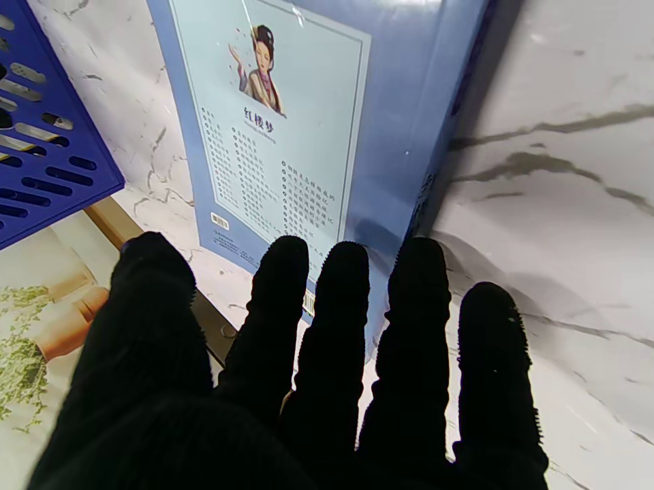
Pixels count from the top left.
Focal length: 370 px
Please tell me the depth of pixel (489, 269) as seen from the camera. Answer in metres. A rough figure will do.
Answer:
roughly 0.12 m
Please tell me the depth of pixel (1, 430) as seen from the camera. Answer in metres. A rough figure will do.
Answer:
roughly 0.50 m
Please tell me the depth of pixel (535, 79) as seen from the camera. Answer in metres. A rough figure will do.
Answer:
roughly 0.08 m
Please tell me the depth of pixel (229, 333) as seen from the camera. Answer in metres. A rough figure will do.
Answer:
roughly 0.60 m
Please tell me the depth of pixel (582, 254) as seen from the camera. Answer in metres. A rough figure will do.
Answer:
roughly 0.10 m
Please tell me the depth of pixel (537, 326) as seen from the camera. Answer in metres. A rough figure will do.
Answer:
roughly 0.12 m
